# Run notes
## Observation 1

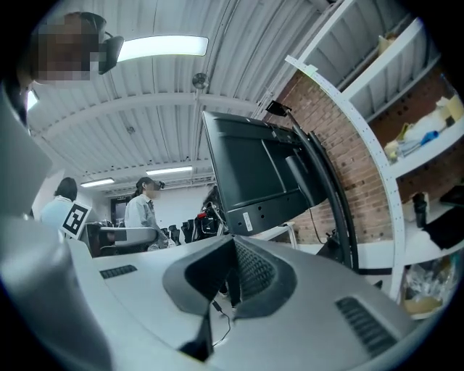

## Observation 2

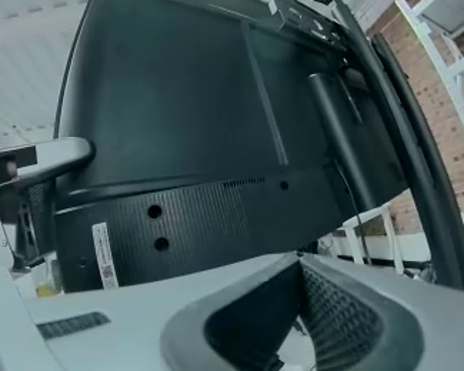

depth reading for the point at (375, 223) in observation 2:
2.11 m.
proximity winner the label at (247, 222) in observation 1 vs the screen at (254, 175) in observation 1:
The label.
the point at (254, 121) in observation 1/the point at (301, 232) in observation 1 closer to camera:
The point at (254, 121) in observation 1.
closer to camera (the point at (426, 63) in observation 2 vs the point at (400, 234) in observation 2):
The point at (426, 63) in observation 2.
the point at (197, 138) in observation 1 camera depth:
2.39 m.
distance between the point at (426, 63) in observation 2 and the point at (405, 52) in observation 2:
0.24 m.
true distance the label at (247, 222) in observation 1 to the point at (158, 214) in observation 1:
4.61 m.
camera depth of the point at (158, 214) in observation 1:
3.74 m.
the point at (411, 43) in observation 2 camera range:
1.15 m.
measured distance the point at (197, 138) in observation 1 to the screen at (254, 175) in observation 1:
2.36 m.
